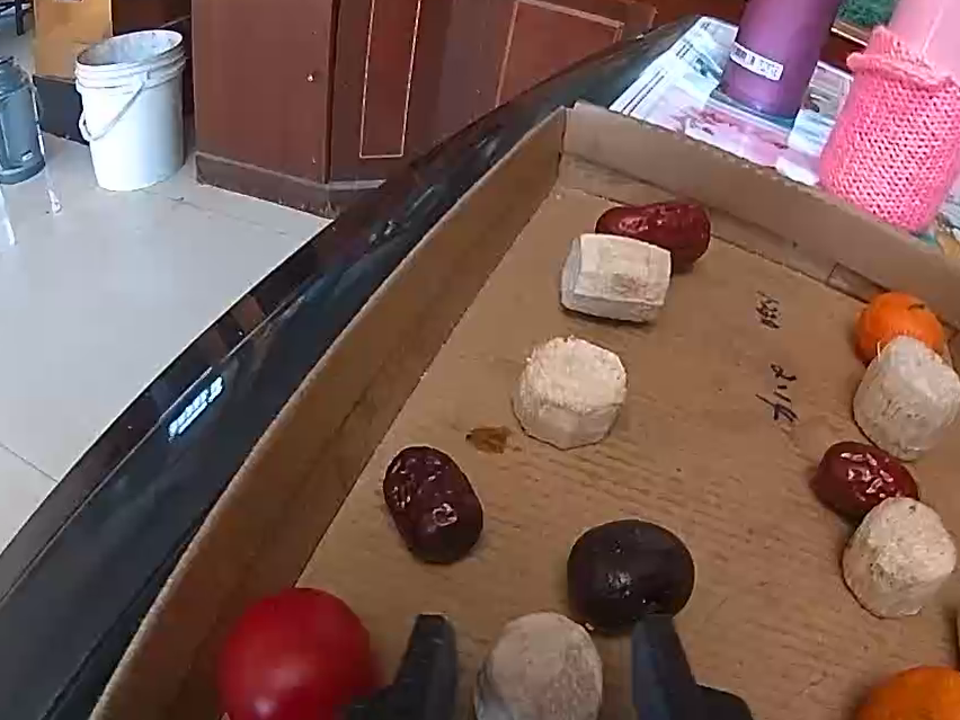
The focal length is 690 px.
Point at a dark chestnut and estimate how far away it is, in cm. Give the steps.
Location: (629, 575)
Edge pixels: (567, 594), (690, 554)
Span in the image = sqrt((690 - 567)^2 + (594 - 554)^2) = 129 px
True span ≈ 2.8 cm
Distance from the camera = focal length * true span / span in the image = 690 * 2.8 / 129 = 15.0 cm
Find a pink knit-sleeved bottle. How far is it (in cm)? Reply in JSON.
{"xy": [922, 113], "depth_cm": 28.8}
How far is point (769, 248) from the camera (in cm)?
27.8
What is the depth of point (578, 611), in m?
0.147
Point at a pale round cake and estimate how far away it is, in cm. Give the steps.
Location: (539, 687)
Edge pixels: (476, 686), (603, 686)
Span in the image = 603 - 476 = 127 px
True span ≈ 2.3 cm
Distance from the camera = focal length * true span / span in the image = 690 * 2.3 / 127 = 12.5 cm
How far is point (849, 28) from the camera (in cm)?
103.1
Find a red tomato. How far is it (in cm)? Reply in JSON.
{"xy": [293, 665], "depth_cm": 10.8}
